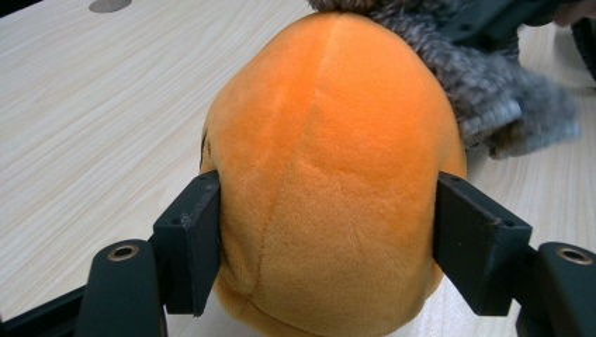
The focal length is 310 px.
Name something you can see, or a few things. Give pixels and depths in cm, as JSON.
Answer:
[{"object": "orange plush ball", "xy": [329, 139], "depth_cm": 7.2}]

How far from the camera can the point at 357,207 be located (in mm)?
70

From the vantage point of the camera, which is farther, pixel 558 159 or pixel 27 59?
pixel 27 59

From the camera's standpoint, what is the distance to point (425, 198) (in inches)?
3.04

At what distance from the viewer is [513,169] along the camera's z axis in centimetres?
20.9

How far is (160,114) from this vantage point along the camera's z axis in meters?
0.25

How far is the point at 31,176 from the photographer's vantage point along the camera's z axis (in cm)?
21.3

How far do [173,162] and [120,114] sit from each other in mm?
77

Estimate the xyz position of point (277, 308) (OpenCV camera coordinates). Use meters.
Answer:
(-0.005, 0.034, 0.074)

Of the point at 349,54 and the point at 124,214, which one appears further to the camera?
the point at 124,214

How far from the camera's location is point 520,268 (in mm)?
60

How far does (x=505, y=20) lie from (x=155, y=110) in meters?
0.24

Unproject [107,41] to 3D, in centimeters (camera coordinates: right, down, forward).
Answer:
(-20.2, -13.5, 32.1)

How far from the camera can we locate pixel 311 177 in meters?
0.07

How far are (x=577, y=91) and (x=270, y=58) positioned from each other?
30.1 centimetres

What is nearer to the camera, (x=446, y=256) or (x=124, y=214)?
(x=446, y=256)

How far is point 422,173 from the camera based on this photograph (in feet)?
0.25

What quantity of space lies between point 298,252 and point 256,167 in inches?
0.89
